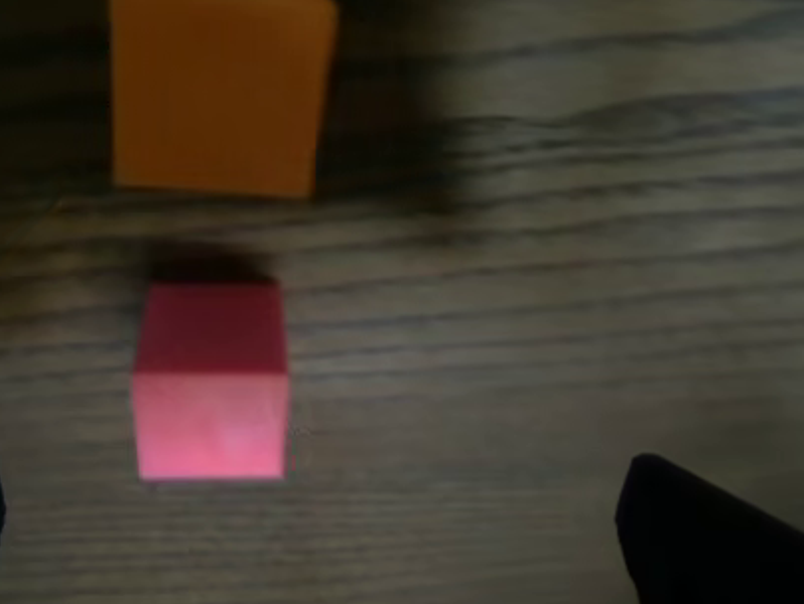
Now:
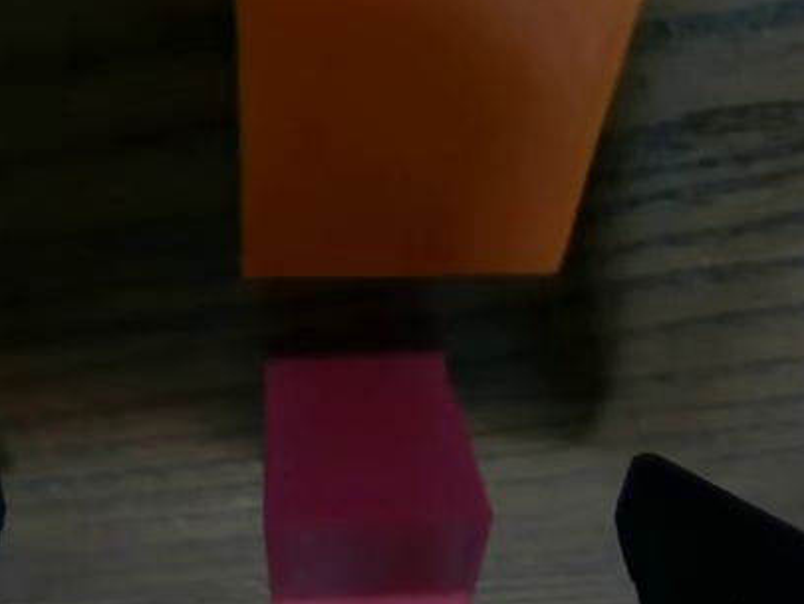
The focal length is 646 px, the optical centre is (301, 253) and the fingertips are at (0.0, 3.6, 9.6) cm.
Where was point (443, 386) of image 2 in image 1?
[273, 305]
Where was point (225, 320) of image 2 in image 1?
[118, 250]
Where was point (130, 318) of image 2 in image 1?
[48, 244]
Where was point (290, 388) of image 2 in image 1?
[163, 301]
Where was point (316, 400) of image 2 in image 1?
[180, 308]
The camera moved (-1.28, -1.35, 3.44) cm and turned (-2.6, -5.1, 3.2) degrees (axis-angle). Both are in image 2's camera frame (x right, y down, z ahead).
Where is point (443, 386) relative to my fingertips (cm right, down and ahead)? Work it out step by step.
Match in image 1: (273, 305)
Lens distortion: small
Corrected for the turn = (273, 305) rotated by (2.6, 5.1, -3.2) degrees = (333, 275)
Disparity in y = 275 - 386 = -111 px
Pixels from centre = 275 - 253 = 22 px
Depth = (focal length * move down - pixels from centre * move ahead) / disparity = (646 * (-1.35) - 22 * 3.44) / (-111) = (-872.1 - 75.68) / (-111) = -947.78 / (-111) = 8.5 cm
Right of the camera = (x - centre x) * depth / focal length = (443 - 301) * 8.5 / 646 = 1.9 cm
Down from the camera = (y - centre y) * depth / focal length = (386 - 253) * 8.5 / 646 = 1.8 cm
From the fingertips = (right, down, depth) - fingertips = (1.9, 1.8, 8.5) - (0.0, 3.6, 9.6) = (1.9, -1.8, -1.1) cm
If I closed now, would that point be between the fingertips? no
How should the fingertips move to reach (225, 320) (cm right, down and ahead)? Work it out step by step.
Match in image 1: (118, 250)
Lens distortion: small
Corrected for the turn = (118, 250) rotated by (2.6, 5.1, -3.2) degrees = (178, 229)
Disparity in y = 229 - 320 = -91 px
Pixels from centre = 229 - 253 = -24 px
Depth = (focal length * move down - pixels from centre * move ahead) / disparity = (646 * (-1.35) - (-24) * 3.44) / (-91) = (-872.1 - (-82.56)) / (-91) = -789.54 / (-91) = 8.7 cm
Right of the camera = (x - centre x) * depth / focal length = (225 - 301) * 8.7 / 646 = -1.0 cm
Down from the camera = (y - centre y) * depth / focal length = (320 - 253) * 8.7 / 646 = 0.9 cm
From the fingertips = (right, down, depth) - fingertips = (-1.0, 0.9, 8.7) - (0.0, 3.6, 9.6) = (-1.0, -2.7, -0.9) cm
If I closed now, would that point be between the fingertips? no
